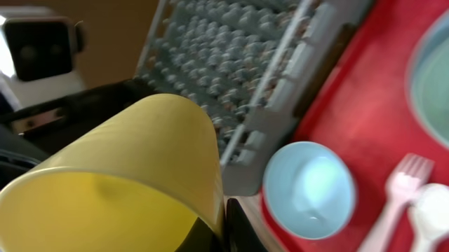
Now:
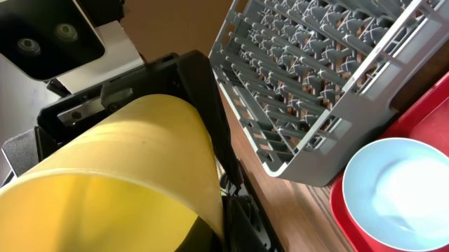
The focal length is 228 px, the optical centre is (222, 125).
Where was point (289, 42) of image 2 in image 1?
[206, 64]
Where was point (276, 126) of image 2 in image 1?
hidden
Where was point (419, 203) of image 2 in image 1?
[325, 194]
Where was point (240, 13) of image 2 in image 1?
[160, 38]
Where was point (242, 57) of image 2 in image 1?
[166, 80]
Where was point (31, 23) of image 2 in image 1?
moved
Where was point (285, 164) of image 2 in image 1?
hidden
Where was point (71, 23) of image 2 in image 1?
moved
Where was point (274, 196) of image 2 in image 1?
hidden
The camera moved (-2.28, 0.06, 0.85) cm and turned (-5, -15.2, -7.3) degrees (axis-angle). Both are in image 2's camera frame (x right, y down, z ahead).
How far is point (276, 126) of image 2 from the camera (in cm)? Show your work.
Match in image 1: hidden, so can't triangulate
Estimated depth ≈ 48.4 cm
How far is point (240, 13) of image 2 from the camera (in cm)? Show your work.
Match in image 1: (160, 38)
Lens distortion: small
Corrected for the turn = (160, 38) rotated by (5, 15.2, 7.3) degrees = (233, 14)
Parallax in x = 233 − 240 = -7 px, too small to triangulate
Estimated depth ≈ 61.4 cm
